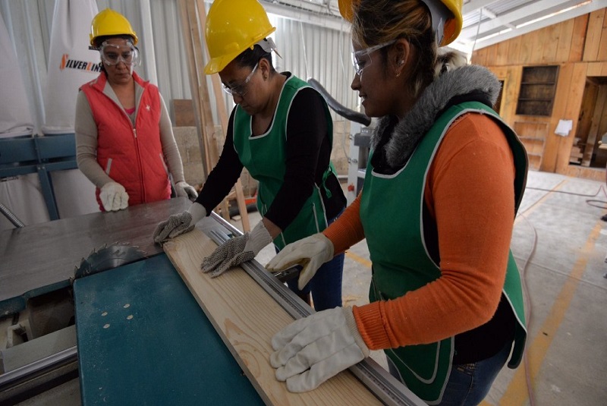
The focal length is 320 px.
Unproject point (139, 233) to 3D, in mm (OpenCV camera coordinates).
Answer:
(-785, 145, 1534)

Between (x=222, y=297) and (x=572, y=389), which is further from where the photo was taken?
(x=572, y=389)

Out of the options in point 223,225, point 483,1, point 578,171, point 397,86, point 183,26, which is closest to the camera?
point 397,86

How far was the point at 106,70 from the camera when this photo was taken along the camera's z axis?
201 centimetres

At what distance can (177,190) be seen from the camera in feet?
7.61

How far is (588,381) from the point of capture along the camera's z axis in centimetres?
202

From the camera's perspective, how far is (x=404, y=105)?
88 cm

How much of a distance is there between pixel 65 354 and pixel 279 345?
57cm

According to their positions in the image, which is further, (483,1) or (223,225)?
(483,1)

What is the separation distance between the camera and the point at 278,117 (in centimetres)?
140

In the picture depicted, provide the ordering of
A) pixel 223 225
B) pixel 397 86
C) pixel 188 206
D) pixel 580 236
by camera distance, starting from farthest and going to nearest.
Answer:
pixel 580 236
pixel 188 206
pixel 223 225
pixel 397 86

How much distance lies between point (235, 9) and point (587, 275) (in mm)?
4084

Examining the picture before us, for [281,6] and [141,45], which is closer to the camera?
[141,45]

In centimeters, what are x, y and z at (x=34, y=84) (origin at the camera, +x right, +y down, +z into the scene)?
(-281, -124, 336)

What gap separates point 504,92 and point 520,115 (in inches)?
30.0

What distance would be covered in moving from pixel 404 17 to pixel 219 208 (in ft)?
12.9

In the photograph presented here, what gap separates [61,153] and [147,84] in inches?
53.0

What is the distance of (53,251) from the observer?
1.37m

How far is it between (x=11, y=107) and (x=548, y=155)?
10.4 metres

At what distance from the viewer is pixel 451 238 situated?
2.06 feet

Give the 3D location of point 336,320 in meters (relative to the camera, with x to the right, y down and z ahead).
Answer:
(0.08, 0.27, 0.75)

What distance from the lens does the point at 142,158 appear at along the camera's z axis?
210 centimetres

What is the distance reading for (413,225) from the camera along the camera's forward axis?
75 cm
